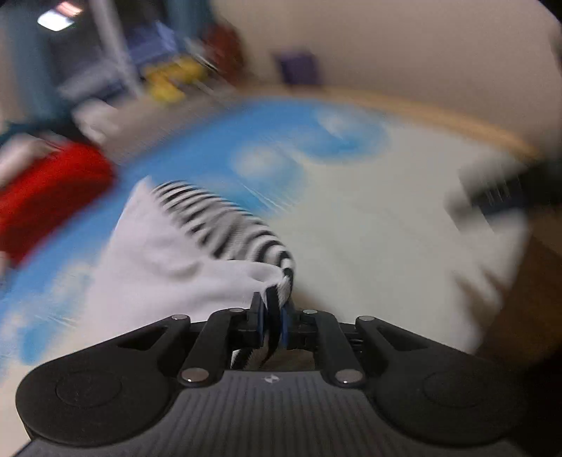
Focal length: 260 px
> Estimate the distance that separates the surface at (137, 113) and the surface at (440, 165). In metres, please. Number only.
1.402
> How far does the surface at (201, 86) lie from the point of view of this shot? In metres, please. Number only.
1.316
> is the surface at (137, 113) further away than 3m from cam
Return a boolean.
False
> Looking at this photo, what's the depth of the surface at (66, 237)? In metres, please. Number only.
0.659
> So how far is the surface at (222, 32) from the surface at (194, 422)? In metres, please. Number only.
1.656
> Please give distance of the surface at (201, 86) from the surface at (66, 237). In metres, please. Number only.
1.118
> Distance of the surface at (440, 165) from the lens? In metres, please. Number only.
0.424
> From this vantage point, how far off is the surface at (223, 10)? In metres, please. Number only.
1.199
